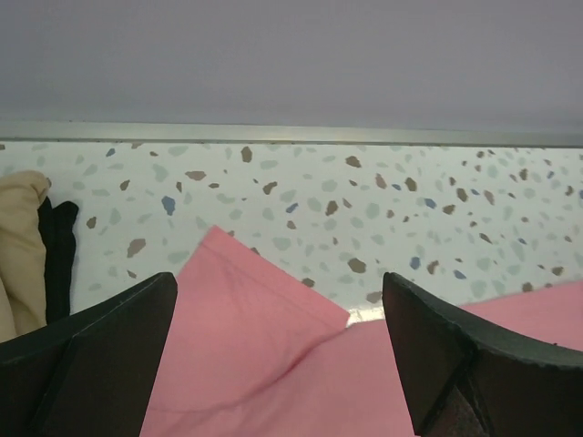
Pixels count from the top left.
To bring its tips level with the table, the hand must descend 0.214 m.
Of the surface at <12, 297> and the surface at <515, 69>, the surface at <515, 69> is higher.
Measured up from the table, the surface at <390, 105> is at 0.033 m.
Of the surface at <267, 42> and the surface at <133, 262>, the surface at <267, 42> is higher.
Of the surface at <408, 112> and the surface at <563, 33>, the surface at <408, 112> is lower.
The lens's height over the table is 0.360 m.
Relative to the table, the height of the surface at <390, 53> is 0.110 m.
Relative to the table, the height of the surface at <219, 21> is 0.128 m.
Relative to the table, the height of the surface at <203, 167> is 0.000 m.
